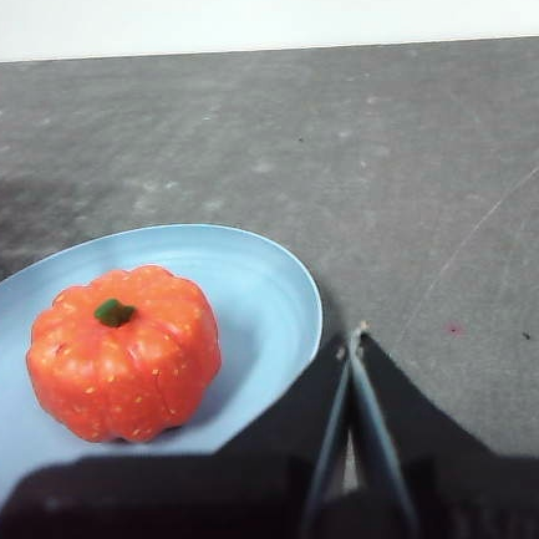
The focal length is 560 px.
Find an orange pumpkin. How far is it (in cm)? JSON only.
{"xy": [123, 359], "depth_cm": 22.6}
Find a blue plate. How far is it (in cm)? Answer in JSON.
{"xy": [262, 293], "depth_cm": 32.7}
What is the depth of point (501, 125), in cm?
49.8
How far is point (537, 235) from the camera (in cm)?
35.8
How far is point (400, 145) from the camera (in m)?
0.48
